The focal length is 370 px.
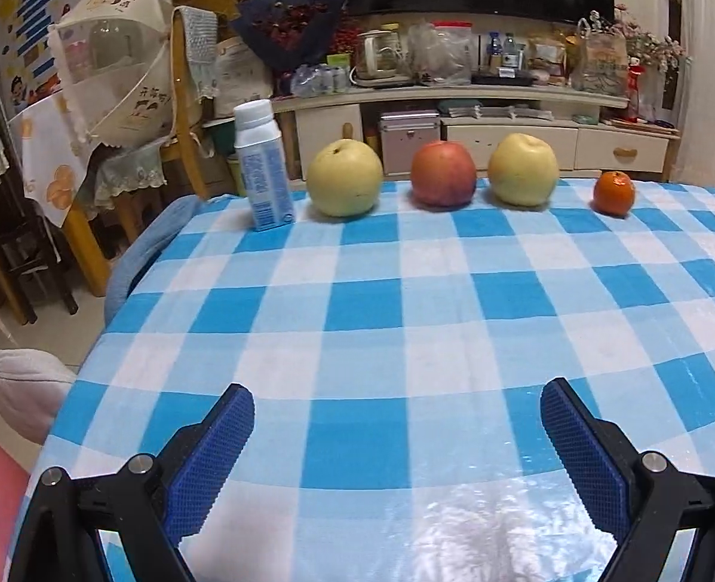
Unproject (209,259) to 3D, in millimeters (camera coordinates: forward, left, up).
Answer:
(354, 152, 31)

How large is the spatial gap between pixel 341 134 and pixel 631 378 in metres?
1.288

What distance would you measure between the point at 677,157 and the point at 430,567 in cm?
194.3

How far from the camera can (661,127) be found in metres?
1.101

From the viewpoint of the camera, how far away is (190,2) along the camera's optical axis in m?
1.153

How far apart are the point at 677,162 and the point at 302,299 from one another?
6.147 ft

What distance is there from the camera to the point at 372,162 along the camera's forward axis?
1.176 ft

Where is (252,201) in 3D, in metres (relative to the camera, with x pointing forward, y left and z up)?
(0.369, 0.112, 0.093)

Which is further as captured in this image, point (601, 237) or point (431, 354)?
point (601, 237)

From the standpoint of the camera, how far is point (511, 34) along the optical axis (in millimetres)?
1182

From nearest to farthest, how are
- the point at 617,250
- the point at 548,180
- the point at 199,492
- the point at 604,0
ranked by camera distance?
the point at 199,492 < the point at 617,250 < the point at 548,180 < the point at 604,0

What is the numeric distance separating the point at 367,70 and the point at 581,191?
1.047 metres

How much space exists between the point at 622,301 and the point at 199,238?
43.2 centimetres

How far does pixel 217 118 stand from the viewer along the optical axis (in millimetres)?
1336

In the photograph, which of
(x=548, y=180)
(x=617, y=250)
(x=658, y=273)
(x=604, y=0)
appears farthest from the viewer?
(x=604, y=0)

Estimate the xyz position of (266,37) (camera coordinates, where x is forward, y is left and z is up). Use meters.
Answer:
(1.078, 0.360, 0.912)

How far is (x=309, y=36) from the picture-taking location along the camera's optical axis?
111.1cm

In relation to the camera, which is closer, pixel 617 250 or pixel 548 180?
pixel 617 250

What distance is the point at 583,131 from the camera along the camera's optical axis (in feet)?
3.810

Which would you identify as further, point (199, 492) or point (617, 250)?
point (617, 250)

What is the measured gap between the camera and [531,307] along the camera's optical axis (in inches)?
9.62

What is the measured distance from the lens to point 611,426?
0.073 meters

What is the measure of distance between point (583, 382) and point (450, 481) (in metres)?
0.103
